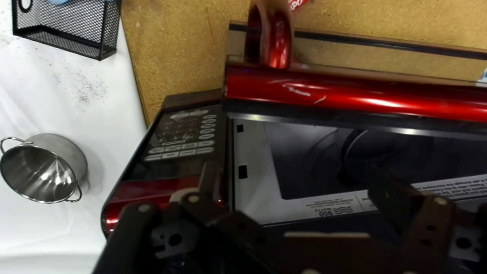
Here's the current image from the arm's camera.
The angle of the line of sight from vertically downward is 27 deg.
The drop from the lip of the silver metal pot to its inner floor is 4.6 cm.
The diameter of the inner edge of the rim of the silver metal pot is 10.7 cm.
